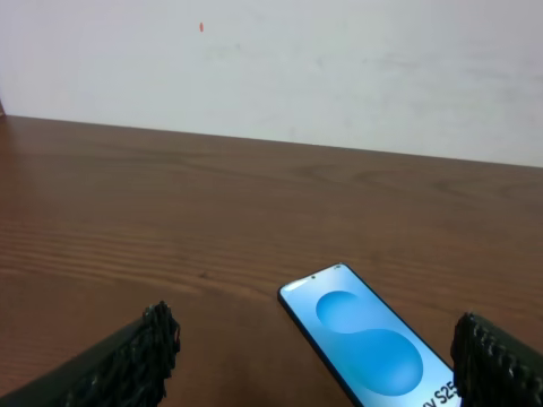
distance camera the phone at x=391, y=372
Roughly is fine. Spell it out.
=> Twenty-six centimetres
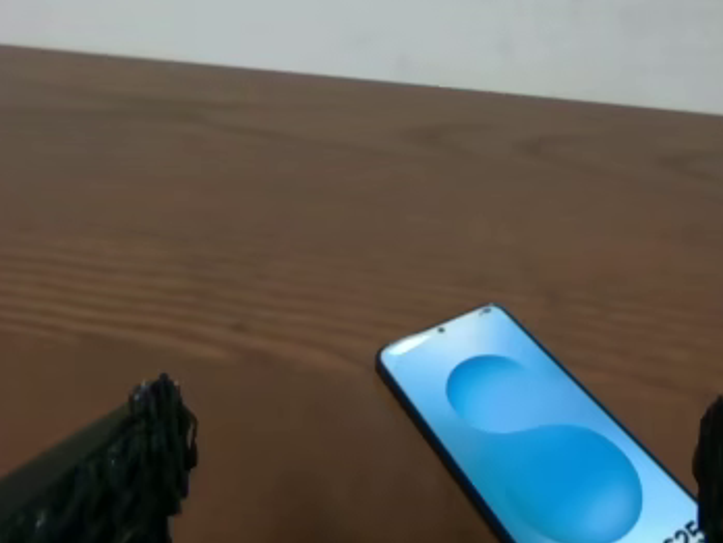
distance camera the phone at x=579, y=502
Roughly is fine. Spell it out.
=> Twenty-six centimetres
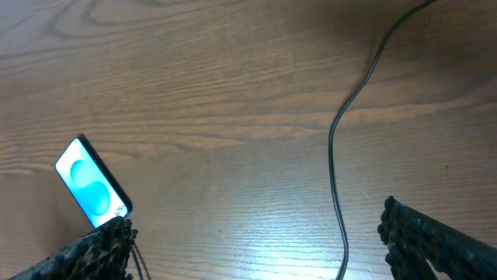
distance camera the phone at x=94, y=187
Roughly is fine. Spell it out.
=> Thirty-nine centimetres
